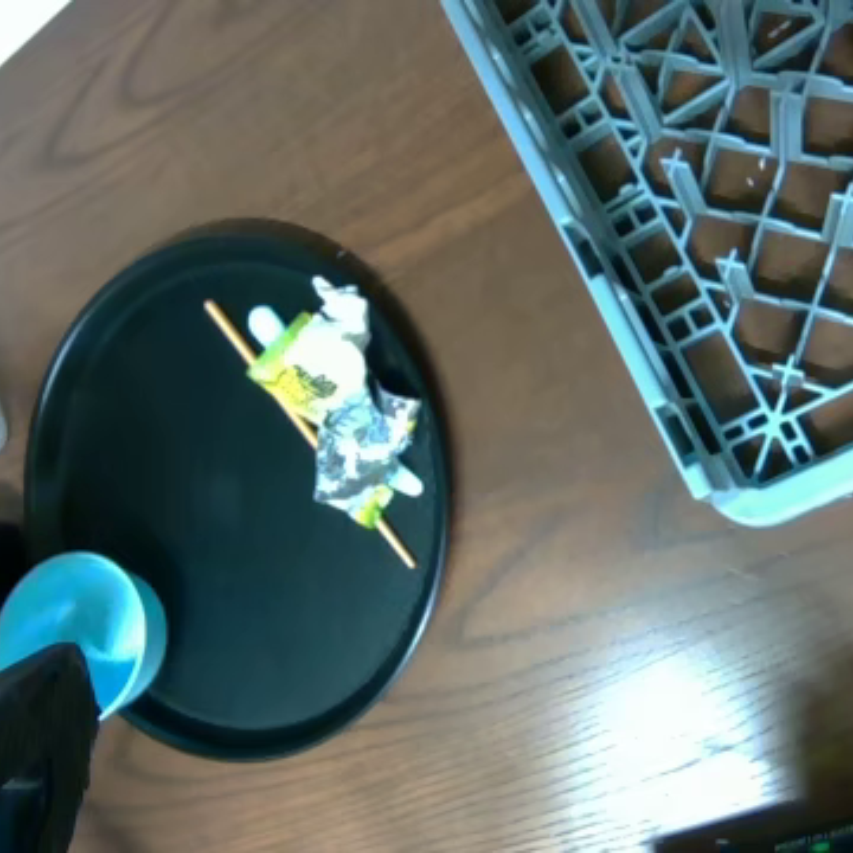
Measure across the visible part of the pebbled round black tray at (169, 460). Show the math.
True size: about 35.6 cm
Opposite edges: (116, 276), (369, 705)
Size in pixels = sqrt((369 - 116)^2 + (705 - 276)^2) = 498 px
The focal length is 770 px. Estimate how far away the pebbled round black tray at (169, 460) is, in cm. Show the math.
Distance = focal length * true size / size in pixels = 770 * 35.6 / 498 = 55.0 cm
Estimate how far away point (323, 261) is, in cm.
51.3
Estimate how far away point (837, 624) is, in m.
0.404
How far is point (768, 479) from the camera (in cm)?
40.2
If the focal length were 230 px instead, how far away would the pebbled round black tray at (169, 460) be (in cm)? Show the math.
Distance = focal length * true size / size in pixels = 230 * 35.6 / 498 = 16.4 cm
